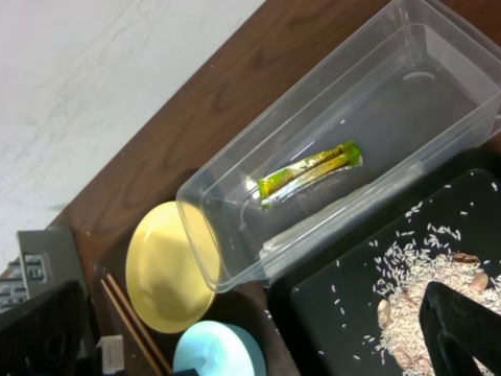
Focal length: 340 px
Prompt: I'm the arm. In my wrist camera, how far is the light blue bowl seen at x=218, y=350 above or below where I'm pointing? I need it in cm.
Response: down 28.8 centimetres

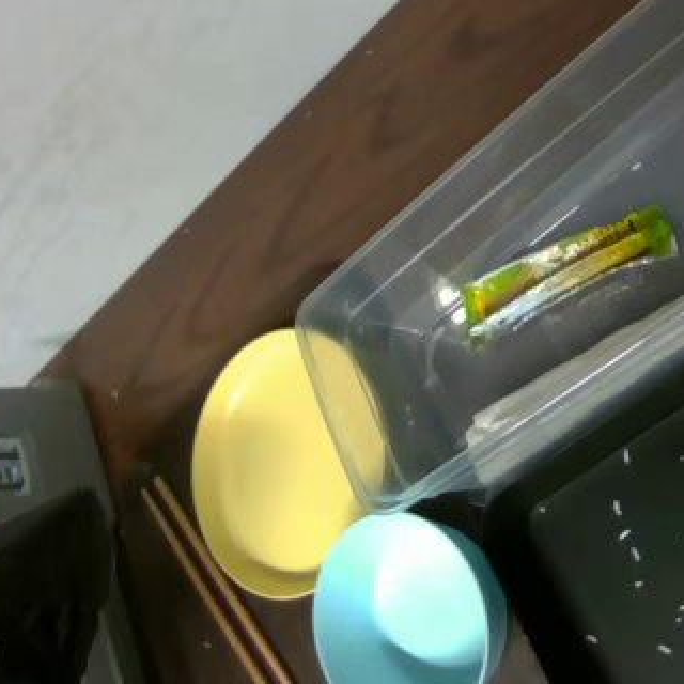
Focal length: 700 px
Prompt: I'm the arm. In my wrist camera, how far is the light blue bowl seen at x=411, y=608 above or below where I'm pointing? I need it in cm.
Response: down 28.1 centimetres

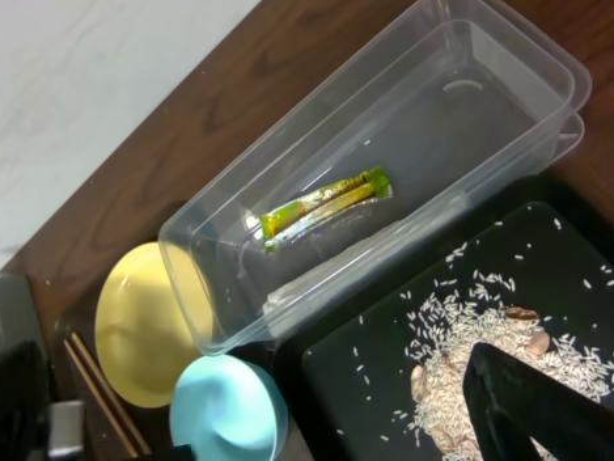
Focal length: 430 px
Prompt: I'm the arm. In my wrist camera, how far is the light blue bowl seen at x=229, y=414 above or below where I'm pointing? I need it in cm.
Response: down 28.1 centimetres

